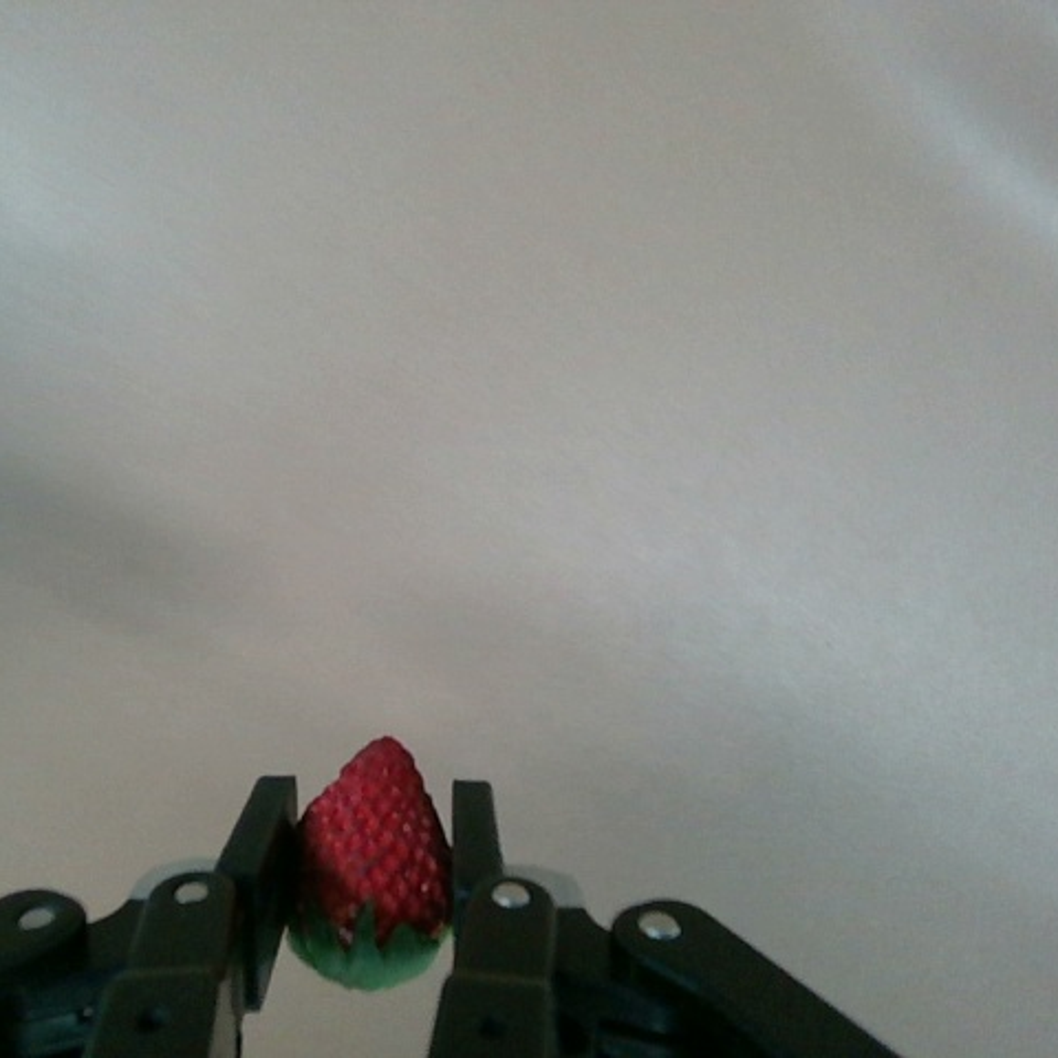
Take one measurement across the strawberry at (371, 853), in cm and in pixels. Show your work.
True size ~ 4.0 cm
Opposite edges: (371, 741), (371, 990)
Apparent size = 990 - 741 = 249 px
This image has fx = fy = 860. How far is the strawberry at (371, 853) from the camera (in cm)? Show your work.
Distance = focal length * true size / apparent size = 860 * 4.0 / 249 = 13.8 cm
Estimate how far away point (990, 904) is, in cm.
33.7
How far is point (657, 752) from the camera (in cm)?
31.8
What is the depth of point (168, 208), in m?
0.282
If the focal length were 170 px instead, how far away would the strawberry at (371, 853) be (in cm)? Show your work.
Distance = focal length * true size / apparent size = 170 * 4.0 / 249 = 2.7 cm
